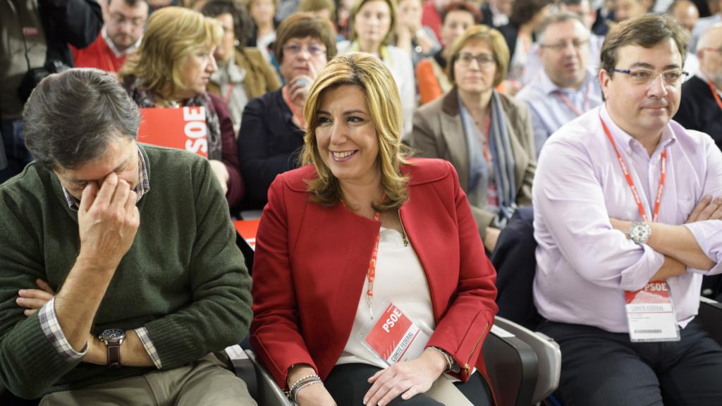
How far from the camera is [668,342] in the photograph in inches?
87.6

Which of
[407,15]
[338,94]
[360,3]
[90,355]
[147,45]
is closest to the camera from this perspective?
[90,355]

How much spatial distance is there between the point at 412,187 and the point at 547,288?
2.24 feet

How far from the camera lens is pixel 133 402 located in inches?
68.2

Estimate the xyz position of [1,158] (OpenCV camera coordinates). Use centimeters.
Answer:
(-135, -17, 256)

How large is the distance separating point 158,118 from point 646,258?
5.75ft

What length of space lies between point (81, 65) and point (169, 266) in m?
2.07

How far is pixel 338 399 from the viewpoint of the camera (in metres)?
1.86

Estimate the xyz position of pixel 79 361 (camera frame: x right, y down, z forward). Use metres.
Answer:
(-0.67, 0.38, 1.63)

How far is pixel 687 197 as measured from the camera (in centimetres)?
236

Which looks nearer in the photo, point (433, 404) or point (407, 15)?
point (433, 404)

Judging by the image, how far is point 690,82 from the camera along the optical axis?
3.52 m

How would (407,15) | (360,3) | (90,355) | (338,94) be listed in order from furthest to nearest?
(407,15) → (360,3) → (338,94) → (90,355)

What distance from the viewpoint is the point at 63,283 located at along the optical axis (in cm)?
169

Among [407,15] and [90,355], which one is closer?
[90,355]

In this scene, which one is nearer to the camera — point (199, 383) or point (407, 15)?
point (199, 383)

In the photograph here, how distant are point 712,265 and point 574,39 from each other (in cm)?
236

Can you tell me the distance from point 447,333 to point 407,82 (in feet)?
9.97

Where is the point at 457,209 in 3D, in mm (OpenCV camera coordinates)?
(296, 21, 2102)

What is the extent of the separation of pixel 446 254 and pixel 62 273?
105 cm

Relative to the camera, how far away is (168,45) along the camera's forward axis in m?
2.91

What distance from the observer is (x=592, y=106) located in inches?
166

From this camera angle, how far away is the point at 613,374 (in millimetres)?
2100
